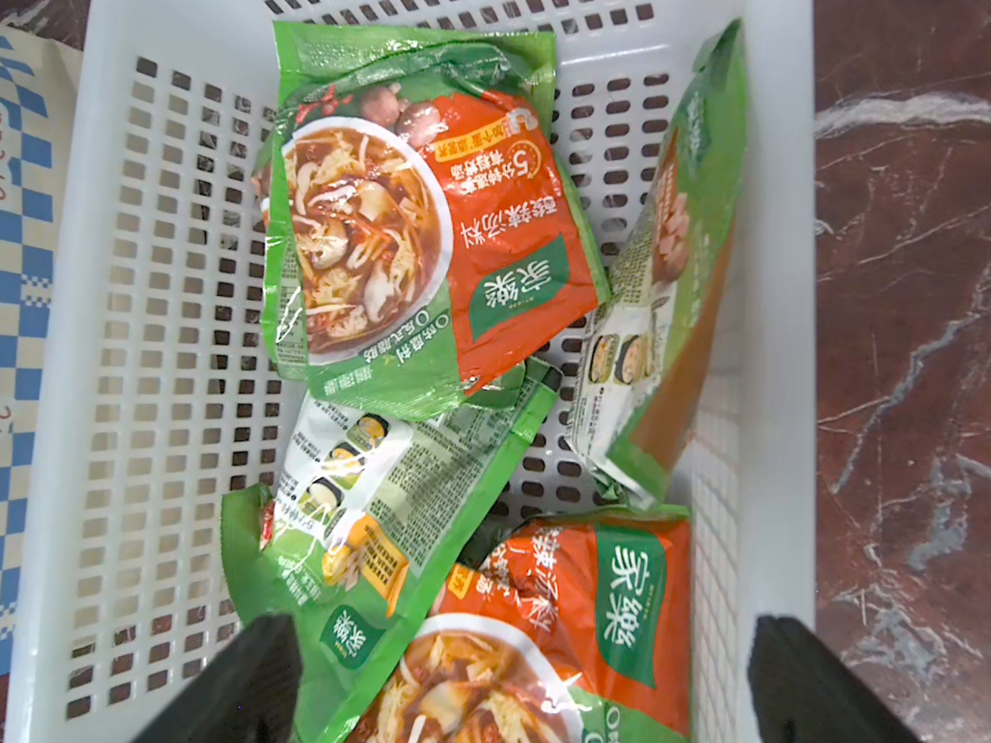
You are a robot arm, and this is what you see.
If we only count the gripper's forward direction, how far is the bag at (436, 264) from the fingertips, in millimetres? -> Around 150 mm forward.
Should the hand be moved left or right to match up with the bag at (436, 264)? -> I'd say left.
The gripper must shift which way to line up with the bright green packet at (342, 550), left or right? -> Pretty sure it's left.
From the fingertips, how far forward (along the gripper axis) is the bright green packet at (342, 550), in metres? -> Approximately 0.126 m.
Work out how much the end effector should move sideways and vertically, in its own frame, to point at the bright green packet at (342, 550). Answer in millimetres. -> Go 79 mm left and 117 mm down.
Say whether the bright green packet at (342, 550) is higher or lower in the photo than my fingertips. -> In the photo, the bright green packet at (342, 550) appears higher than the fingertips.
